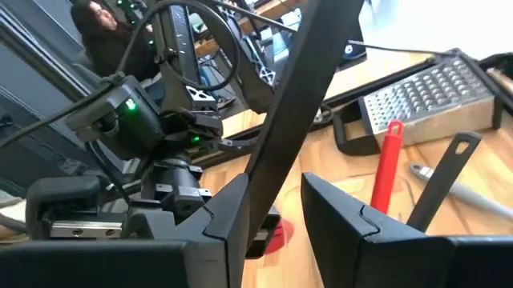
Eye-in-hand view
Prompt: Is the dark handle @ (454, 159) on the left or right of the gripper as seen in the photo?
Response: Going by the photo, right.

Prompt: Say whether the arm needs to shift left or right to align with the red handle @ (393, 142).
Response: That's right.

Prompt: How far in front of the end effector tip, along its axis, is the red handle @ (393, 142)? Answer in millimetres. A rough figure will do.
Response: Still 198 millimetres.

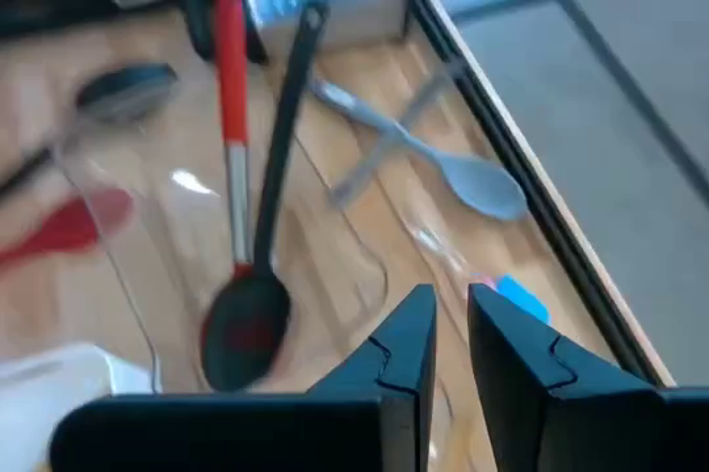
Prompt: Is the red utensil @ (66, 231) on the left or right of the gripper as seen in the photo?
Response: Going by the photo, left.

Prompt: How far in front of the end effector tip, along its axis, is the red utensil @ (66, 231)? Answer in millimetres. A rough figure will do.
Response: Still 270 millimetres.

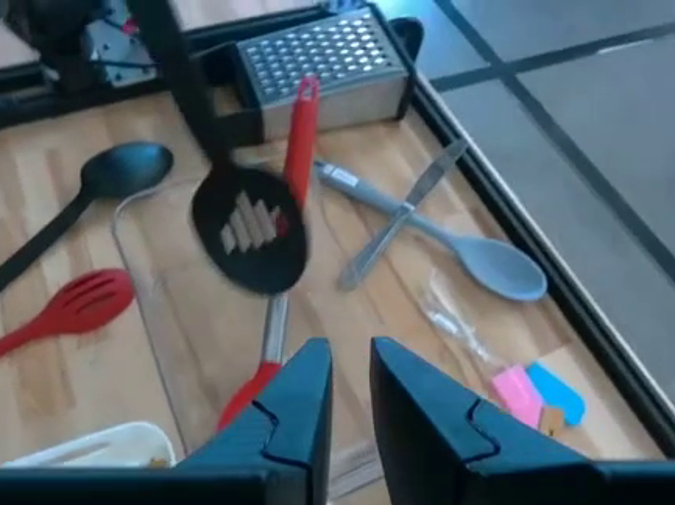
Prompt: Is the red utensil @ (86, 304) on the left or right of the gripper as seen in the photo?
Response: Going by the photo, left.

Prompt: How far in front of the end effector tip, along its axis, is the black slotted spoon @ (248, 225)? Answer in millimetres. A rough figure will do.
Response: Still 220 millimetres.

